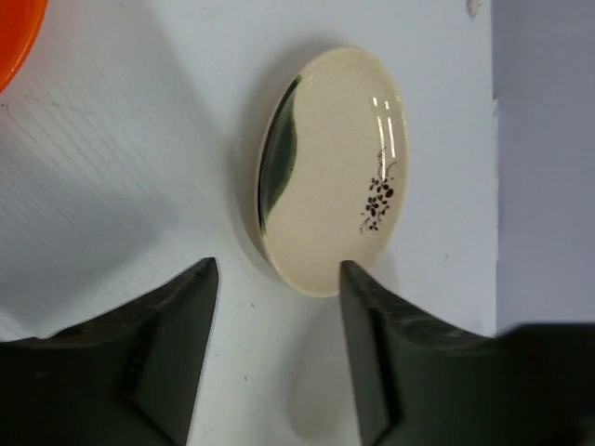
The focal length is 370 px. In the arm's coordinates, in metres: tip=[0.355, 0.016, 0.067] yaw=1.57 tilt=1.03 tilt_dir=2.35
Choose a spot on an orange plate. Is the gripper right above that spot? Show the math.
Orange plate: at (21, 16)
Where the gripper would land: (206, 245)
Offset right in the picture ≈ -0.068 m
Offset up in the picture ≈ 0.085 m
Picture right, in the arm's axes = (cos(yaw), sin(yaw)) = (cos(1.57), sin(1.57)) = (0.001, 1.000)
Picture up, in the arm's axes = (-sin(yaw), cos(yaw)) = (-1.000, 0.001)
Move = offset right × picture right + offset up × picture up = -0.068 × (0.001, 1.000) + 0.085 × (-1.000, 0.001) = (-0.085, -0.068) m
Target = tip + move = (0.355, 0.016) + (-0.085, -0.068) = (0.270, -0.052) m
Length of the move = √((-0.085)² + (-0.068)²) = 0.109 m
Lined up (within 0.02 m)? 0.109 ≥ 0.02, so no
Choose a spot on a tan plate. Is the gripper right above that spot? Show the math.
Tan plate: at (331, 181)
Where the gripper would land: (206, 245)
Offset right in the picture ≈ 0.095 m
Offset up in the picture ≈ 0.023 m
Picture right, in the arm's axes = (cos(yaw), sin(yaw)) = (cos(1.57), sin(1.57)) = (0.001, 1.000)
Picture up, in the arm's axes = (-sin(yaw), cos(yaw)) = (-1.000, 0.001)
Move = offset right × picture right + offset up × picture up = 0.095 × (0.001, 1.000) + 0.023 × (-1.000, 0.001) = (-0.023, 0.095) m
Target = tip + move = (0.355, 0.016) + (-0.023, 0.095) = (0.332, 0.111) m
Length of the move = √((-0.023)² + 0.095²) = 0.098 m
Lined up (within 0.02 m)? 0.098 ≥ 0.02, so no
